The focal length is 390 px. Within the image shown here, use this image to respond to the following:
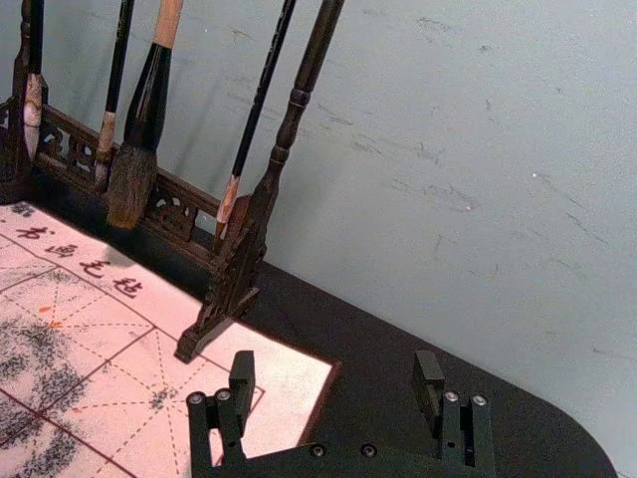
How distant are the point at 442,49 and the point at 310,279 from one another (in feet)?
0.870

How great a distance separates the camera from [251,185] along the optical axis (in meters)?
0.438

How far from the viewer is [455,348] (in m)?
0.423

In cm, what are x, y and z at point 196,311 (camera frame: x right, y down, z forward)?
(-10.4, 6.3, 34.2)

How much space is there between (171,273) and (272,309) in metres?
0.102

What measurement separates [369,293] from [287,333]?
4.55 inches

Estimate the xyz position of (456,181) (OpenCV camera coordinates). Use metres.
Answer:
(0.134, -0.055, 0.373)

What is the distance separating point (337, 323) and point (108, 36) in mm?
400

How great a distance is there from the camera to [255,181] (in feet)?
1.427

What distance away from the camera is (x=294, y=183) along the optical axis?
1.379 feet

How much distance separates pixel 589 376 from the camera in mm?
393

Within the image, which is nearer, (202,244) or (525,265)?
(525,265)

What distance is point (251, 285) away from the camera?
349 millimetres

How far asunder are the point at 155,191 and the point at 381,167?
0.691ft

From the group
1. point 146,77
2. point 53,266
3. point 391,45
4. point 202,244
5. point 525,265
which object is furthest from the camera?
point 202,244

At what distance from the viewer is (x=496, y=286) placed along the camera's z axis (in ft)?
1.287

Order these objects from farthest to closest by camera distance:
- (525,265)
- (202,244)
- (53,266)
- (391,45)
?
(202,244) → (525,265) → (391,45) → (53,266)

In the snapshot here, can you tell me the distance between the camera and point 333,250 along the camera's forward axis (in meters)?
0.430

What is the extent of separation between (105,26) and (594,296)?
22.69 inches

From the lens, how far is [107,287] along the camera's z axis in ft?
1.070

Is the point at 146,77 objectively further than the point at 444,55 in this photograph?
No

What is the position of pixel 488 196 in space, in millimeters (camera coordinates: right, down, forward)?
(162, -40, 369)
